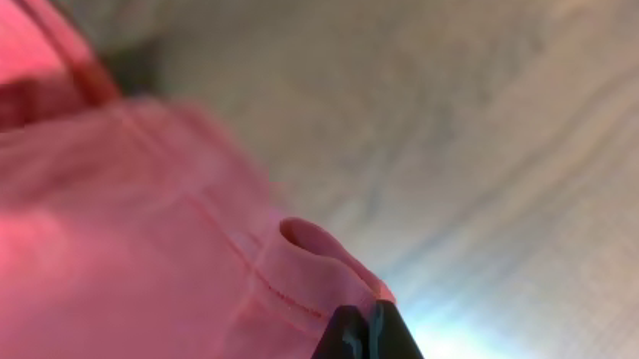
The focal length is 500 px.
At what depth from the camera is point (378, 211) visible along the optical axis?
32.3 centimetres

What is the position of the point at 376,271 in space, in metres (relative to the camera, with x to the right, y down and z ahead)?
(0.038, 0.060, 0.325)

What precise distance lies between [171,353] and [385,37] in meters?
0.232

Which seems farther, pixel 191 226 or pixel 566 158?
pixel 566 158

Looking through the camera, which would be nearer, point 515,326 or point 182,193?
point 182,193

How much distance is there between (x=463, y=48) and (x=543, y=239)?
142 millimetres

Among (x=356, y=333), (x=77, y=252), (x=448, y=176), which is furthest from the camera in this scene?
(x=448, y=176)

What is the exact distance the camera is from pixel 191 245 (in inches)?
11.75

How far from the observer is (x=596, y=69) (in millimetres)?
326

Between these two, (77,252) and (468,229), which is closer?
(77,252)

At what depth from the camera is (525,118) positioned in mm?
325

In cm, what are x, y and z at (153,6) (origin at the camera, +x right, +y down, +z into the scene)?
(-10.0, -10.5, 30.5)

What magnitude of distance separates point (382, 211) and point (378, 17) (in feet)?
0.412

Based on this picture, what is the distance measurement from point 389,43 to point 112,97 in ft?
0.567

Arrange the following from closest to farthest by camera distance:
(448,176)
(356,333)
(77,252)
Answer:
(356,333), (77,252), (448,176)

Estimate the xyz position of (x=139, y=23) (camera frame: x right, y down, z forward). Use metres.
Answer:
(-0.108, -0.094, 0.306)

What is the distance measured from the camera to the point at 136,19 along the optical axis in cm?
30.5

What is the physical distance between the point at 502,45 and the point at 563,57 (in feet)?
0.148

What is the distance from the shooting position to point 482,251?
329 millimetres

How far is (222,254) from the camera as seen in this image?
300mm

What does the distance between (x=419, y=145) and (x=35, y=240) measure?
231mm

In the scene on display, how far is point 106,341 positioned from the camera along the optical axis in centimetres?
29.8

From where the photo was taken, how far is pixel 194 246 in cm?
29.9
